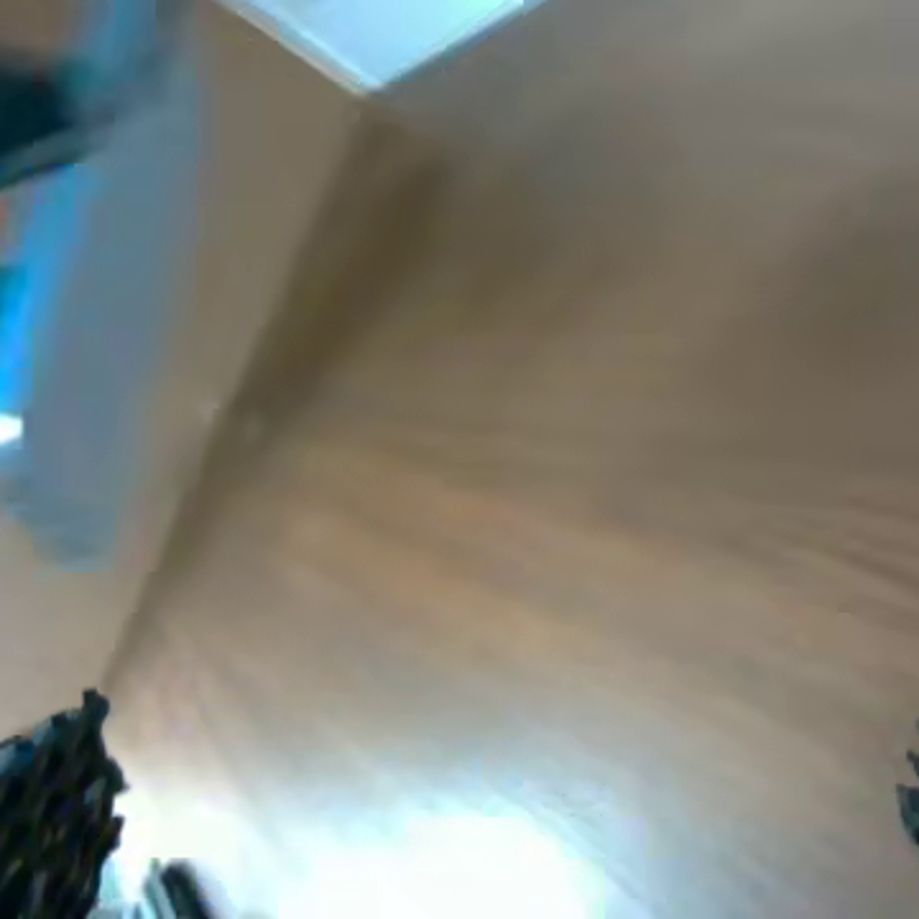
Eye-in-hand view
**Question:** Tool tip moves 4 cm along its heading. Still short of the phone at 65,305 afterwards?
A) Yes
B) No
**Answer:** A) Yes

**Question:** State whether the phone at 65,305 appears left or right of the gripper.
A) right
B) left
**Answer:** B) left

